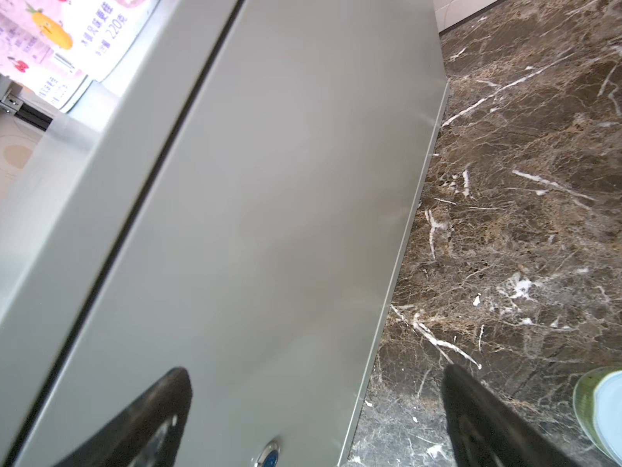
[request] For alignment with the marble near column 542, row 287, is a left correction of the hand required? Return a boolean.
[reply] false
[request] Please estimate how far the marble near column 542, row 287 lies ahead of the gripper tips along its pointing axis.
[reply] 16.5 cm
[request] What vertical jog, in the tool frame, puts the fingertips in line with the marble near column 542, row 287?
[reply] down by 9.3 cm
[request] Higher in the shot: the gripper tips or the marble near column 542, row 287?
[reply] the marble near column 542, row 287
